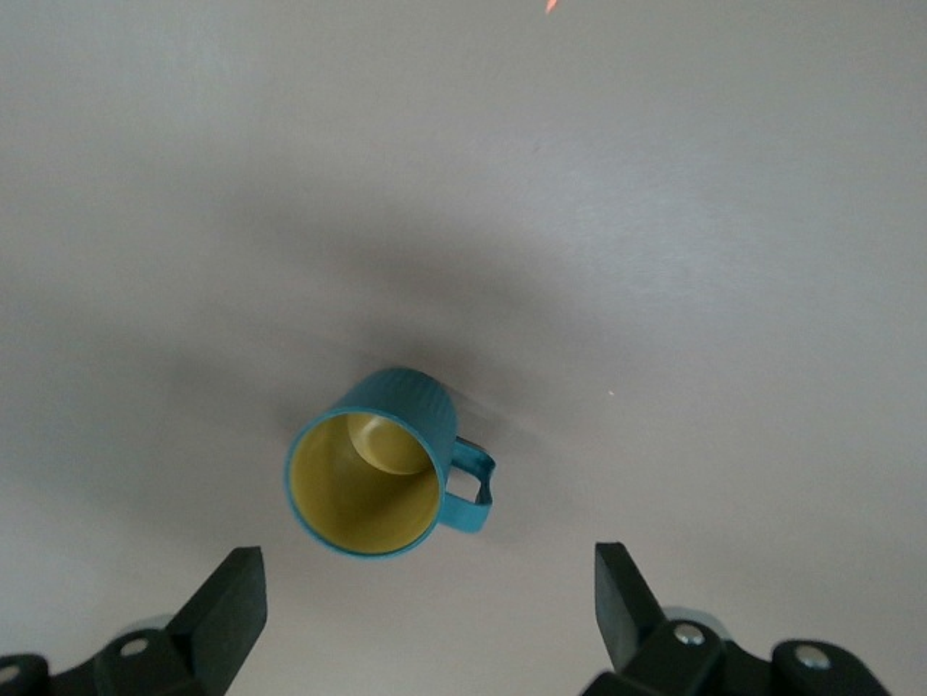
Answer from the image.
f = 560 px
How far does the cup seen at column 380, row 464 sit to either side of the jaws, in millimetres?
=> Roughly 44 mm left for the cup seen at column 380, row 464.
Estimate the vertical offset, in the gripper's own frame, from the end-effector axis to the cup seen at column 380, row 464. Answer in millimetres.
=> The up/down offset of the cup seen at column 380, row 464 from the tool axis, in the gripper frame, is 38 mm down.
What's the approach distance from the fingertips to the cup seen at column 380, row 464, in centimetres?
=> 20.0 cm more.
